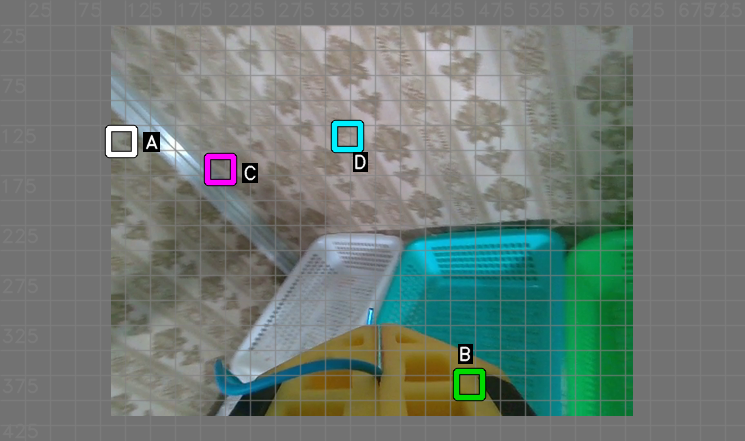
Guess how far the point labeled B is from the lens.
6.0cm

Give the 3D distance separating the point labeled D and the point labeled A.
49.2cm

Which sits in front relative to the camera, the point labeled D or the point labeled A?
the point labeled D

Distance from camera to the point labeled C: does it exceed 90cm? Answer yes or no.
no

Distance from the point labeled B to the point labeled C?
79.6cm

